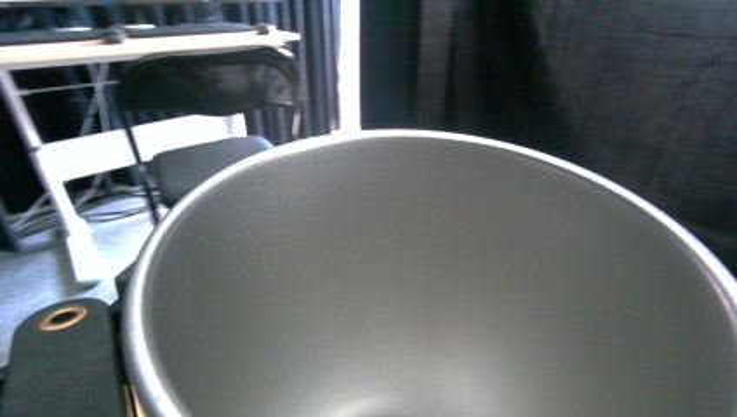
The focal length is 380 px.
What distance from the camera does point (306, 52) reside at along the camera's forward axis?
205.3 cm

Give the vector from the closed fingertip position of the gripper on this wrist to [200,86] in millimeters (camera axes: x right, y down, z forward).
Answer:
(-399, -292, 764)

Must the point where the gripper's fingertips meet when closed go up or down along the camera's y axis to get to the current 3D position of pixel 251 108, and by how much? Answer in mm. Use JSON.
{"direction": "up", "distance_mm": 252}

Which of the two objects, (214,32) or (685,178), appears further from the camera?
(214,32)

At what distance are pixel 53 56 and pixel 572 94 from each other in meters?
1.54

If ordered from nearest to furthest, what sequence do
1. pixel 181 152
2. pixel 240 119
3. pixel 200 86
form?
pixel 200 86 < pixel 181 152 < pixel 240 119

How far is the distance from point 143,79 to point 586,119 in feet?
3.85

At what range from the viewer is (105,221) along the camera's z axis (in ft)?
5.34

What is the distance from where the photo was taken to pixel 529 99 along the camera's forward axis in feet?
3.99

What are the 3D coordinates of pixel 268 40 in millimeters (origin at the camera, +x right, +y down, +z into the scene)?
(-364, -620, 1389)

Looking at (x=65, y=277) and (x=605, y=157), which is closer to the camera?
(x=605, y=157)

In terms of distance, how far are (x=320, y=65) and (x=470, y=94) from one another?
1.05 m

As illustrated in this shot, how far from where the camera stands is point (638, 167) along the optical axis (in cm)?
102.5

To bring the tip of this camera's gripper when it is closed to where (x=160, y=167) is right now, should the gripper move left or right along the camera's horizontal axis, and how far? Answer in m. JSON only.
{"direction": "left", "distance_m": 0.601}

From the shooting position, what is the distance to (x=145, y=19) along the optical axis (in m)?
1.55

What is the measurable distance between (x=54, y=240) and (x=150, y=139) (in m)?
0.58

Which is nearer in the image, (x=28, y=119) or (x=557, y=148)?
(x=557, y=148)

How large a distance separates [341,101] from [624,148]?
1.60 meters

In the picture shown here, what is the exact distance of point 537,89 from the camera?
118.6cm

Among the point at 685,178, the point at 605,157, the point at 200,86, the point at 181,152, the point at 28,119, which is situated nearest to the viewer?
the point at 200,86

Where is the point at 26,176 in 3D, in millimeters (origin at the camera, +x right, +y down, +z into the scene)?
(-1405, -131, 1544)

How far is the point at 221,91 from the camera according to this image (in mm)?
894

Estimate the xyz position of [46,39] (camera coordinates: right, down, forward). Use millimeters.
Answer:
(-1002, -528, 1168)

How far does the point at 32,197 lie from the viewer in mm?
1577

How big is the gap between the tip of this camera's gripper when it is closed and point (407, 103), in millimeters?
1359

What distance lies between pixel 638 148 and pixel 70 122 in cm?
200.3

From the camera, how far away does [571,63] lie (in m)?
1.09
